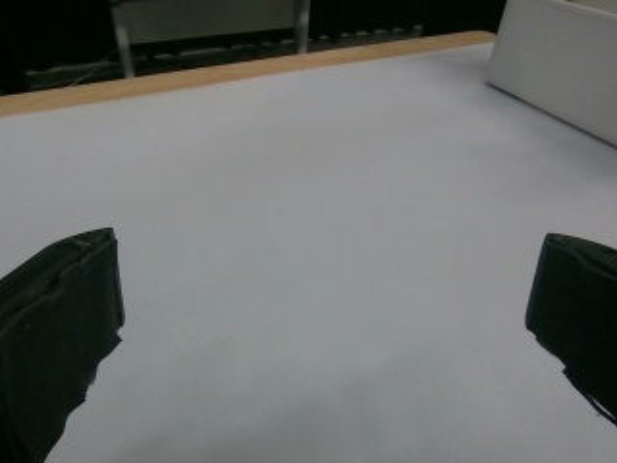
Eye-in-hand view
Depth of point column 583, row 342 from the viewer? 0.081 metres
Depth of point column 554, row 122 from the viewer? 0.412 metres
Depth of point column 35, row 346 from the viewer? 0.061 metres
